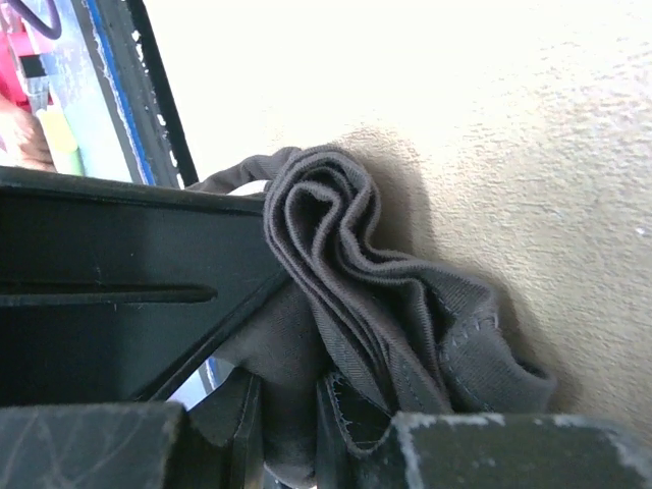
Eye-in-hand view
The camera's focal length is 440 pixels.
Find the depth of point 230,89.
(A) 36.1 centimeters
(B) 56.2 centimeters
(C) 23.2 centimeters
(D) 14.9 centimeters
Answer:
D
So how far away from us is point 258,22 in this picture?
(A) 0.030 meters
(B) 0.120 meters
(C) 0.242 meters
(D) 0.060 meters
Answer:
B
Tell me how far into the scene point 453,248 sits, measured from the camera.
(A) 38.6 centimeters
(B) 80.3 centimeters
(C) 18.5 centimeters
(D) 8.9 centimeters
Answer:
D
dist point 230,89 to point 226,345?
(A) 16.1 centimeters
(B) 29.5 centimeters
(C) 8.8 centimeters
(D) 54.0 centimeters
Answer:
C
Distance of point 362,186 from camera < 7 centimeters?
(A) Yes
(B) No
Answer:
B
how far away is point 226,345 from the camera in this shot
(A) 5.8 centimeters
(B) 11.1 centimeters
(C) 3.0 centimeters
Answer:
B
